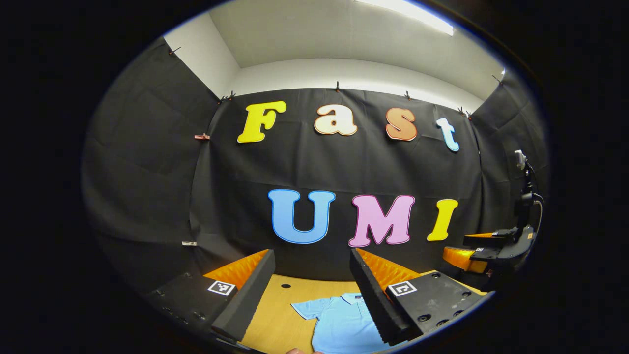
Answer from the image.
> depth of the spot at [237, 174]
Around 81.1 cm.
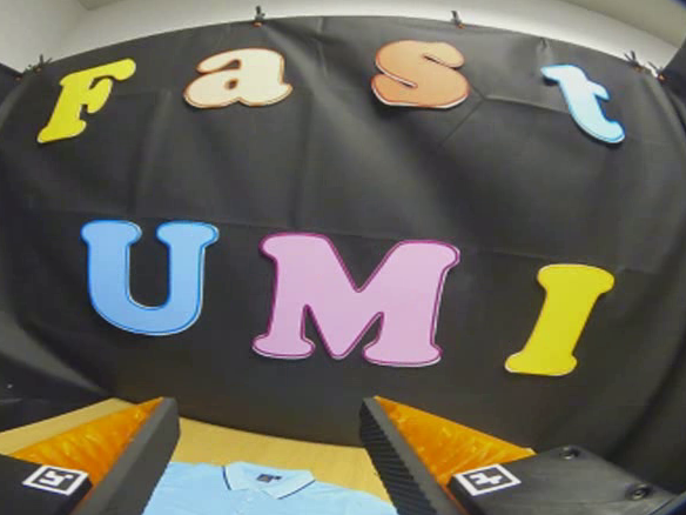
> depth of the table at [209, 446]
Around 75.3 cm.
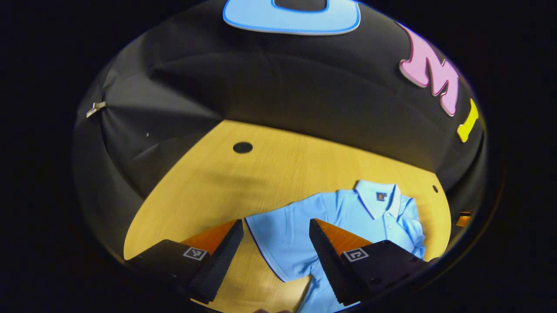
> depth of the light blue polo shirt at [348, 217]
Around 23.1 cm.
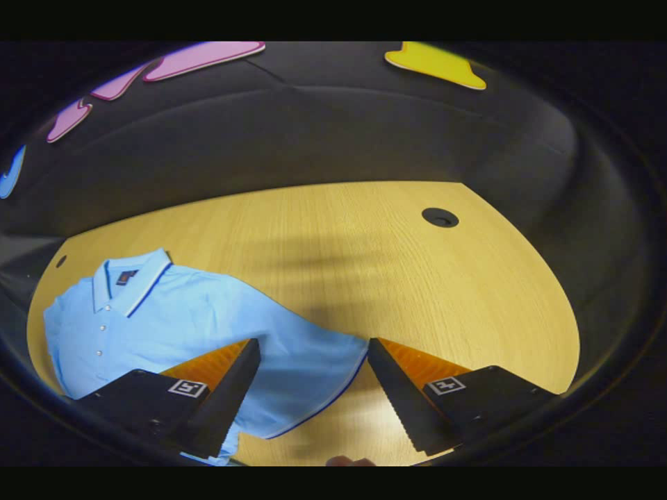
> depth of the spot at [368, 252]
Around 28.1 cm.
